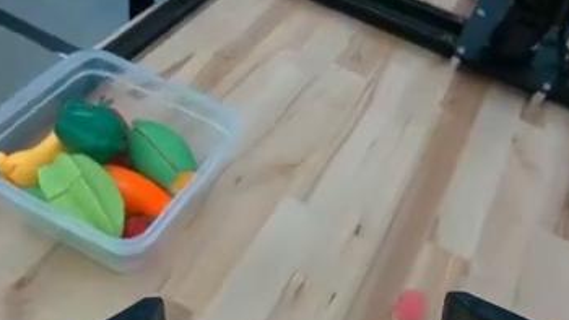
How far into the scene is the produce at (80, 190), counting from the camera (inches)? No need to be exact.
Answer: 15 inches
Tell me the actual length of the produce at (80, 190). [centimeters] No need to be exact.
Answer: 7 centimeters
